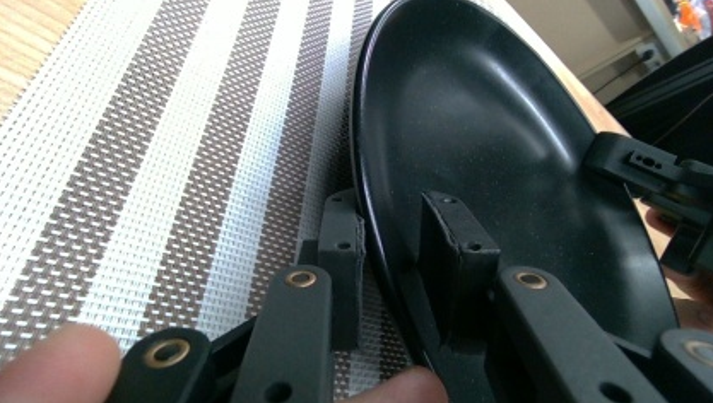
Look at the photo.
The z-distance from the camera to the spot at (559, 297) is 7 cm.
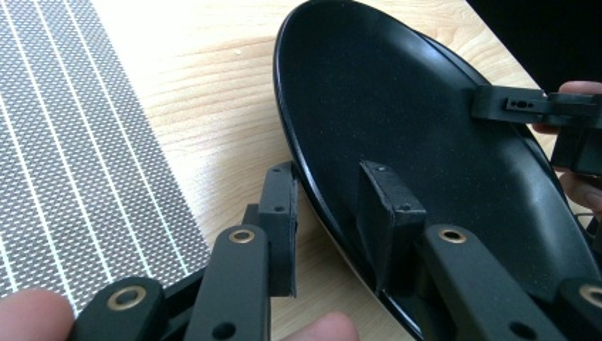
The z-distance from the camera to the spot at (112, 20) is 17 cm.
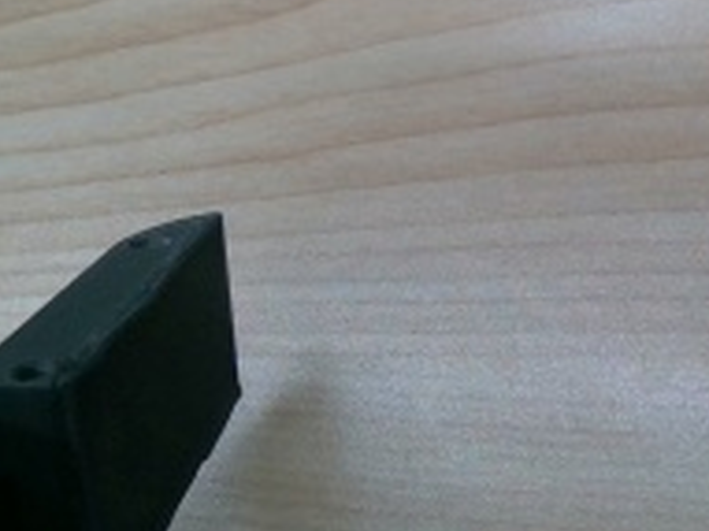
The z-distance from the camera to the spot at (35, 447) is 7 cm.
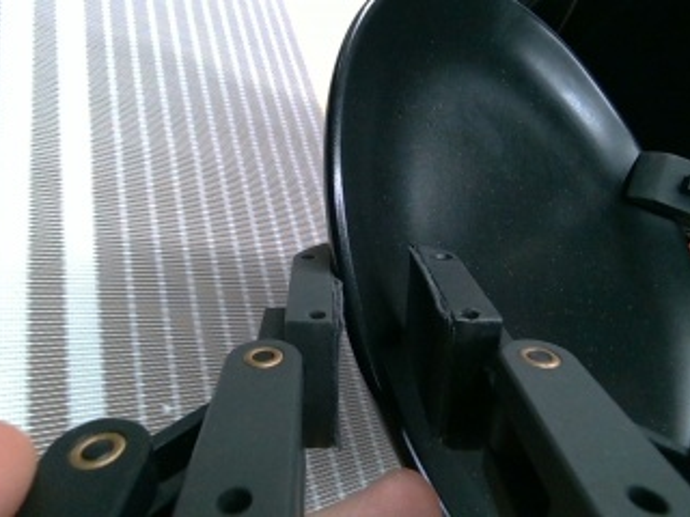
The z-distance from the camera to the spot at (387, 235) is 14 cm.
